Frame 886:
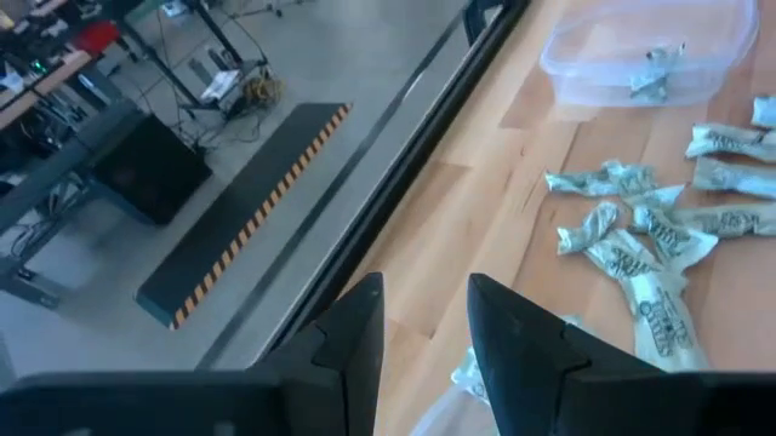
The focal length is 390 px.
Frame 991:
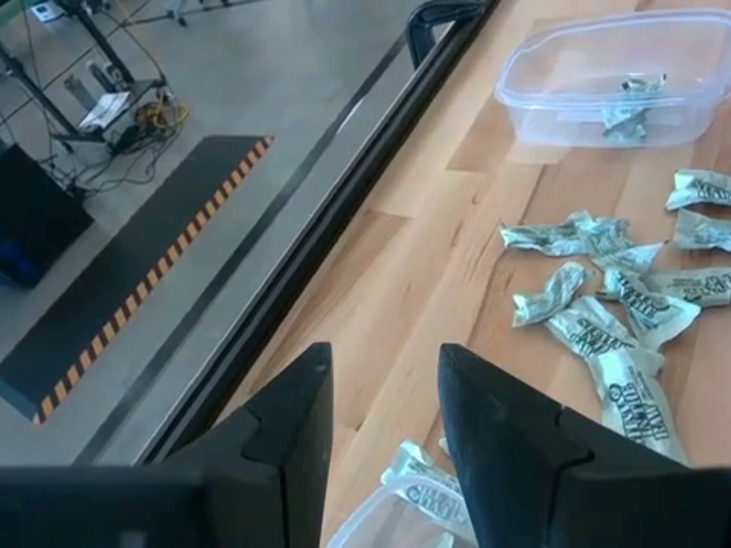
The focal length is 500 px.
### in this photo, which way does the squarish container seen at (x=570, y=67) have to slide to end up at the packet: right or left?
right

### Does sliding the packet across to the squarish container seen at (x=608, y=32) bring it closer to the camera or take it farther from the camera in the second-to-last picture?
farther

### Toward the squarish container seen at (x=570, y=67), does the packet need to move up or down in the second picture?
up

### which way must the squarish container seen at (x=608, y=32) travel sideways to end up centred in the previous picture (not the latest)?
left

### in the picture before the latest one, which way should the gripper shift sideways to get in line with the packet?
right

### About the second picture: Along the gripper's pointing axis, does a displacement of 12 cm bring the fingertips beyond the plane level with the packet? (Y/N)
N

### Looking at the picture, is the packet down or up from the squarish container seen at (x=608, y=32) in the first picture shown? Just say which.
down

